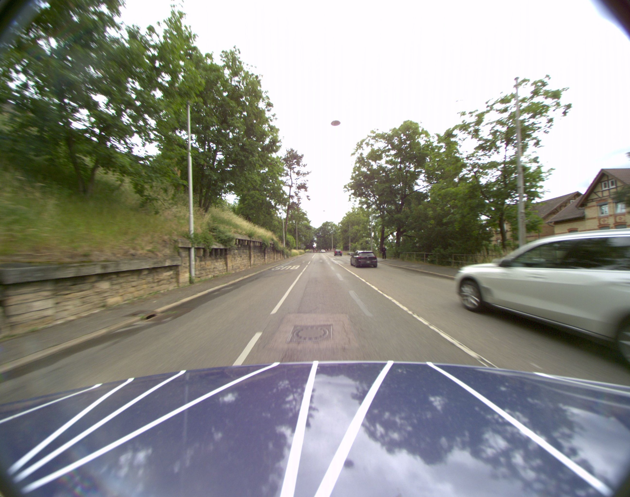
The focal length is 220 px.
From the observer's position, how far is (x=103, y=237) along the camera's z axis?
627 cm

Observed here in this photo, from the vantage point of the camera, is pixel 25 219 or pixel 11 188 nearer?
pixel 25 219

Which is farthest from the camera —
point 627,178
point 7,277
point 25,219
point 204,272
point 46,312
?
point 627,178

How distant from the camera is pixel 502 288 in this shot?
14.1ft

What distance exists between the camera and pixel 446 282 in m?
11.3

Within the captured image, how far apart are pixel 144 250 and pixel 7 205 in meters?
3.05

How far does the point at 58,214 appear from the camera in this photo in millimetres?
6438

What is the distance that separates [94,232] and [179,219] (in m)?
3.99

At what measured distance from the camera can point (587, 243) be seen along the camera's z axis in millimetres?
26781

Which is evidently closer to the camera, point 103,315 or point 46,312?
point 46,312

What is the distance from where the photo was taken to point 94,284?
226 inches

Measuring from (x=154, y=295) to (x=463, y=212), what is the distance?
18.4 meters

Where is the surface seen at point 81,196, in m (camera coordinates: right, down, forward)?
(-9.13, -2.11, 8.62)

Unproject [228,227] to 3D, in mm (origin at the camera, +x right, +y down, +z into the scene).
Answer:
(-6563, -1738, 16562)

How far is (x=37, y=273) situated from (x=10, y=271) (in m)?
0.33

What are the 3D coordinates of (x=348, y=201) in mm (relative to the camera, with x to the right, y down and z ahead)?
(5829, -8843, 39405)

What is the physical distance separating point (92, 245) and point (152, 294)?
245 cm

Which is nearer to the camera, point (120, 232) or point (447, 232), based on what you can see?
point (120, 232)

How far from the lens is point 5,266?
4377 millimetres

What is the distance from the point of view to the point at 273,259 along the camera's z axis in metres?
28.4

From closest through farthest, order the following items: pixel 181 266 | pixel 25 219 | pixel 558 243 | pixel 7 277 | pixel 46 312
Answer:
pixel 7 277 → pixel 46 312 → pixel 25 219 → pixel 181 266 → pixel 558 243

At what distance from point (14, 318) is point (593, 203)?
44495 mm

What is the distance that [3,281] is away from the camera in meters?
3.94
